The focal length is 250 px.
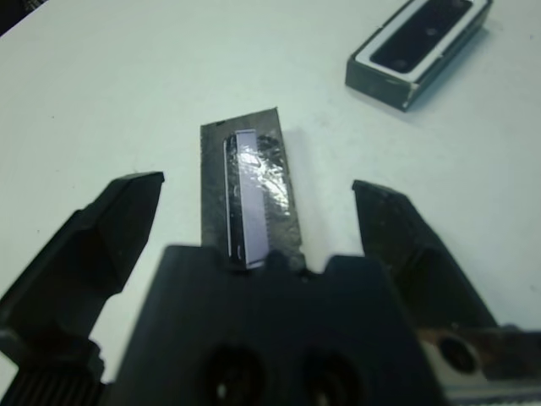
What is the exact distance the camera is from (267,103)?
216 millimetres

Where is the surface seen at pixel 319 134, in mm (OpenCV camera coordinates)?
(47, -55, 194)

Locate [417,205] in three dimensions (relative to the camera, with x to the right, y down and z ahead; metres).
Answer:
(0.102, 0.000, 0.160)

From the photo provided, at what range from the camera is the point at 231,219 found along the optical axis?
0.140 meters

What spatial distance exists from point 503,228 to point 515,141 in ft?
0.209

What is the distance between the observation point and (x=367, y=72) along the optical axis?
18.2 cm

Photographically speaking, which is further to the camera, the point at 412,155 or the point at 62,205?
the point at 62,205

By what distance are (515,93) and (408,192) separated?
0.113m

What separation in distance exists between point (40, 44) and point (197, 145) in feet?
1.087

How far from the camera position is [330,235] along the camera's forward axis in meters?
0.164

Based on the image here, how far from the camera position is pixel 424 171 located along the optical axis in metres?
0.167

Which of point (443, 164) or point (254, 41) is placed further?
point (254, 41)

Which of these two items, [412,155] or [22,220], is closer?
[412,155]

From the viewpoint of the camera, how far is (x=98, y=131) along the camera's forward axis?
0.808 feet

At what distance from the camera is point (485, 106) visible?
0.173 meters

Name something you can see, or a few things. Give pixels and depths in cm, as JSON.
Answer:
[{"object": "lid", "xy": [253, 189], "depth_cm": 14.4}]

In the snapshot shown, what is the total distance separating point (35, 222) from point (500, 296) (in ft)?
1.134

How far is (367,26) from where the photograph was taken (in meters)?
0.224
